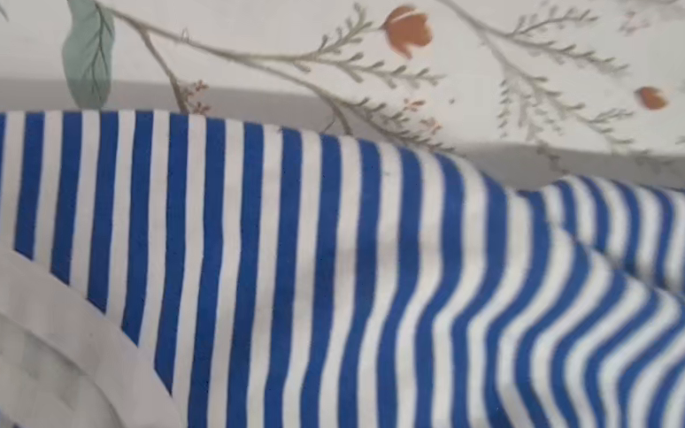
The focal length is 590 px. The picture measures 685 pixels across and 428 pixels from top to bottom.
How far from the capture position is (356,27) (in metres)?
0.195

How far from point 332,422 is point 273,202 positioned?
2.20 inches

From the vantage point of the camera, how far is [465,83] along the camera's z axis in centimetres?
20.6

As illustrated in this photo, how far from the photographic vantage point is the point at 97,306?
0.141 metres

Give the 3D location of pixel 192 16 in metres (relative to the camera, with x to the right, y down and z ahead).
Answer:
(-0.044, -0.055, 0.175)

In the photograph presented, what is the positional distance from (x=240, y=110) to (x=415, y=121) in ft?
0.175

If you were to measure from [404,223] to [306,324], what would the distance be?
0.036 metres

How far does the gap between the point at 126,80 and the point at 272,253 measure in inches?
2.46

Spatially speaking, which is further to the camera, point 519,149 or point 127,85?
point 519,149

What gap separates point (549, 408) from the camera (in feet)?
0.608

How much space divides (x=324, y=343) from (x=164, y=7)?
0.333 ft

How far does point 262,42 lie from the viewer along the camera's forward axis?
7.17 inches

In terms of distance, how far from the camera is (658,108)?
0.230 m

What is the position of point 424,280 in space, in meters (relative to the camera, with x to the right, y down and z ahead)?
(0.019, 0.017, 0.172)

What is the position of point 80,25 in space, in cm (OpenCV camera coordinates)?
(-7.4, -5.2, 16.0)

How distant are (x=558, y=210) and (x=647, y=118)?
0.171ft

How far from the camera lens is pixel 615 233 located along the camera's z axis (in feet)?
0.658

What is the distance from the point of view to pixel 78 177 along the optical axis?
0.145m

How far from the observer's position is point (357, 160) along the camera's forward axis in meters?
0.169

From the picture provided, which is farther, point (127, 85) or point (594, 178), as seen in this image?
point (594, 178)
